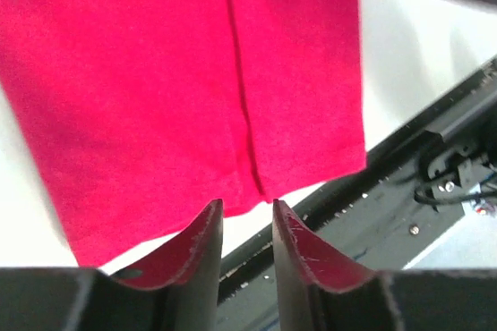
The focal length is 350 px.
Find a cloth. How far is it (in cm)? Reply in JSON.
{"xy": [175, 80], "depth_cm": 21.4}
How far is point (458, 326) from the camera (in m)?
0.03
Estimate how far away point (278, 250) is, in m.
0.11
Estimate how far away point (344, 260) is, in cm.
8.2
